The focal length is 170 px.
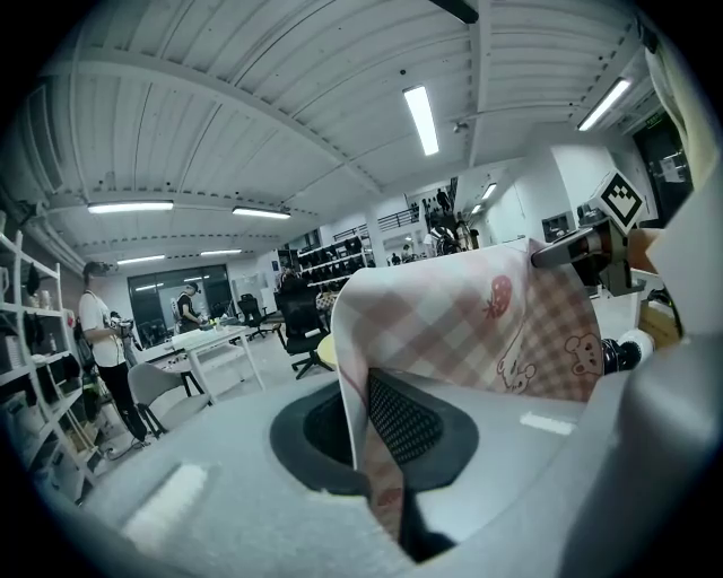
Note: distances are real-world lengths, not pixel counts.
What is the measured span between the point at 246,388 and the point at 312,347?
1137 millimetres

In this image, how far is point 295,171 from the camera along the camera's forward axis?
227.2cm

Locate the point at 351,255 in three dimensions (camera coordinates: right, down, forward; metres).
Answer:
(-0.248, -0.676, 3.629)

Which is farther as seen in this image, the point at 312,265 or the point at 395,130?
the point at 312,265

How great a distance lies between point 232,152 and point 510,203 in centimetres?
590.9

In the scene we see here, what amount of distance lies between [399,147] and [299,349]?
3.126 metres

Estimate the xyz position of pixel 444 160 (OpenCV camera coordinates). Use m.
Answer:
(1.568, -2.448, 2.677)

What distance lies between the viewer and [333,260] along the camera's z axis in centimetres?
389.7

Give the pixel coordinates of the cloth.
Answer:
(475, 322)

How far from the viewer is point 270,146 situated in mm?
1605

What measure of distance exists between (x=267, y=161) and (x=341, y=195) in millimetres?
1910

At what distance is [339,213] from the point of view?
13.421ft

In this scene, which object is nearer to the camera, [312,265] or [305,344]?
[305,344]

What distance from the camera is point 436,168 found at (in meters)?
2.899

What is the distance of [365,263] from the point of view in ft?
11.658

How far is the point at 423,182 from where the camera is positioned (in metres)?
3.101

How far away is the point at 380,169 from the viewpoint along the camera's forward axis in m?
2.812

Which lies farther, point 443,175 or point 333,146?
point 443,175
